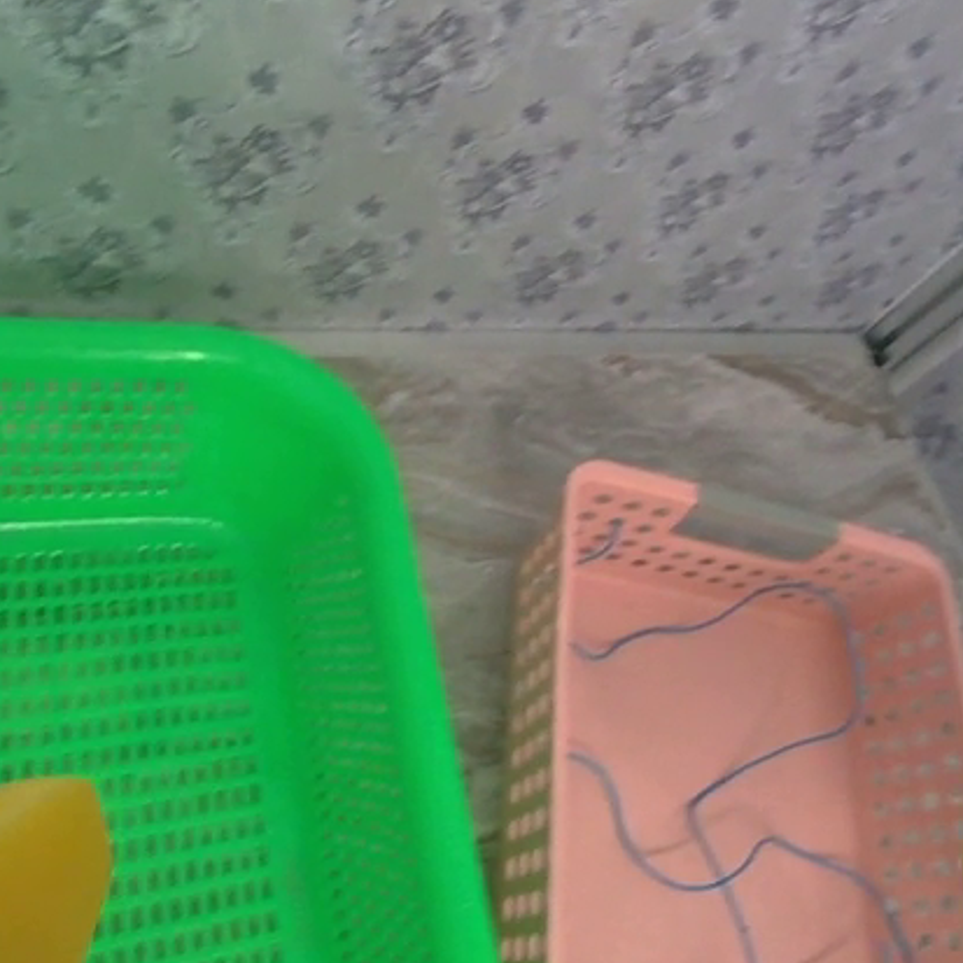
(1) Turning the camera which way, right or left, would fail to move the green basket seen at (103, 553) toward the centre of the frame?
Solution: right
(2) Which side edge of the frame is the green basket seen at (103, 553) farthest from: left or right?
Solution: right
